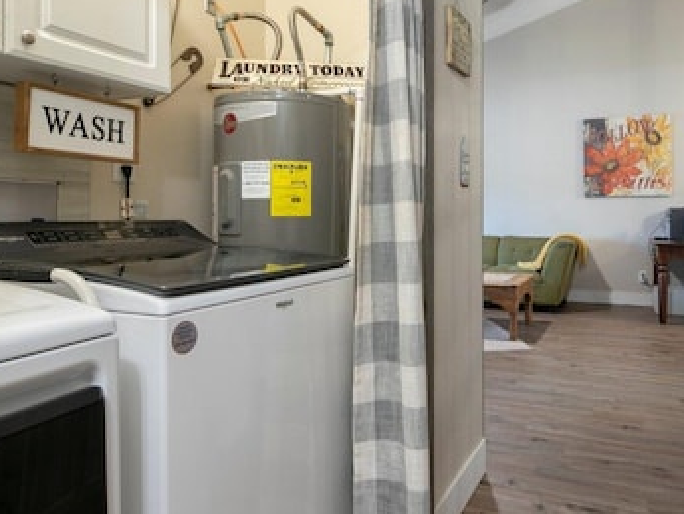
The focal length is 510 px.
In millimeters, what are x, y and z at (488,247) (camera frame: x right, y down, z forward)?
(1648, -127, 5523)

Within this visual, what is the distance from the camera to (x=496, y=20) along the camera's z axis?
5.46 metres

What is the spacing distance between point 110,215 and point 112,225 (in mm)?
244

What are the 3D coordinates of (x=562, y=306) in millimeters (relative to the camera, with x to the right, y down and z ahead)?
(2346, 510, 5232)

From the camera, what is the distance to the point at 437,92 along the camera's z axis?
5.25 ft

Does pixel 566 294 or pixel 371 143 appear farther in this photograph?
pixel 566 294

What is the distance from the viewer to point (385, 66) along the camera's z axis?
1.32 metres

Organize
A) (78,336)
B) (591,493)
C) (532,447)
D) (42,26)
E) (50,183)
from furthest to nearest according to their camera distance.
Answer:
1. (532,447)
2. (591,493)
3. (50,183)
4. (42,26)
5. (78,336)

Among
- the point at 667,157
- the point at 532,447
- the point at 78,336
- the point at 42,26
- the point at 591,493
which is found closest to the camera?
the point at 78,336

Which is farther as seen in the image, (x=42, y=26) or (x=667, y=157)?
(x=667, y=157)

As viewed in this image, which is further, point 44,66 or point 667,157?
point 667,157

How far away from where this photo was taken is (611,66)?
5.16 metres

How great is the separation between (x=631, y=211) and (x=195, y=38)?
4.92 metres

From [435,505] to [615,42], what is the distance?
5.40 m

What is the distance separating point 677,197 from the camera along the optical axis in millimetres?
4961

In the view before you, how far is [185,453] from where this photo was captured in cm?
100

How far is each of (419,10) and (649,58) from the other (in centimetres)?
492

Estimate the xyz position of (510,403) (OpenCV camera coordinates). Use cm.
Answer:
(96, 81, 287)

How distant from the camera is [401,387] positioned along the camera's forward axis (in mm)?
1374

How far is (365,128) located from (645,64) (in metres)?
5.12

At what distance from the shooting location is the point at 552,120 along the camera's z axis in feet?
18.2

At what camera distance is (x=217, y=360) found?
105cm

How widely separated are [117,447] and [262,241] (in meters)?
0.86
